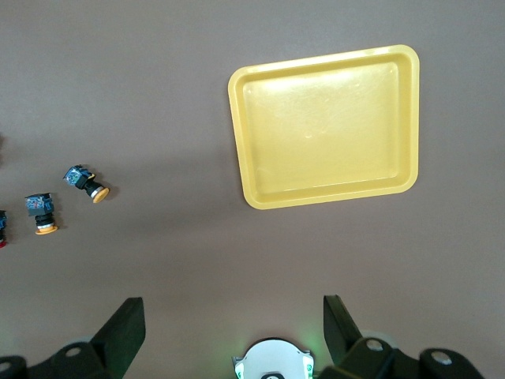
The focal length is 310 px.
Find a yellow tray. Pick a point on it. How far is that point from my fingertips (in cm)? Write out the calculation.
Where the fingertips would meet: pixel (234, 302), depth ≈ 16.4 cm
Yellow tray: pixel (327, 125), depth ≈ 57.6 cm
Forward = object depth - fingertip depth = 57.6 - 16.4 = 41.2 cm
Right of the fingertips ≈ 14.8 cm
Down from the fingertips ≈ -18.2 cm
Straight-line distance = √(forward² + right² + down²) = √(41.2² + 14.8² + (-18.2)²) = 47.4 cm
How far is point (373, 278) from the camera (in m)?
0.665
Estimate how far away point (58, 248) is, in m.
0.658
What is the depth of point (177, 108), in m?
0.572
